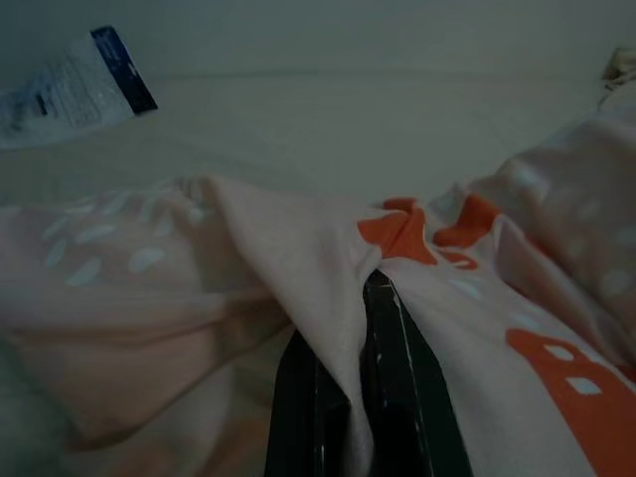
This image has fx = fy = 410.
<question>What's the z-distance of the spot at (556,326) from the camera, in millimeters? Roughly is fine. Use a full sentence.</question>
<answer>The z-distance from the camera to the spot at (556,326) is 136 mm.</answer>
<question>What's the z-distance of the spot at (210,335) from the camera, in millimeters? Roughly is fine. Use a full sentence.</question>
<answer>The z-distance from the camera to the spot at (210,335) is 107 mm.</answer>
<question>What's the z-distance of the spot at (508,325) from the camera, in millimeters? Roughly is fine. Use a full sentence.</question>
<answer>The z-distance from the camera to the spot at (508,325) is 124 mm.</answer>
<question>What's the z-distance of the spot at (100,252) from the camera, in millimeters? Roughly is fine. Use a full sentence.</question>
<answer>The z-distance from the camera to the spot at (100,252) is 133 mm.</answer>
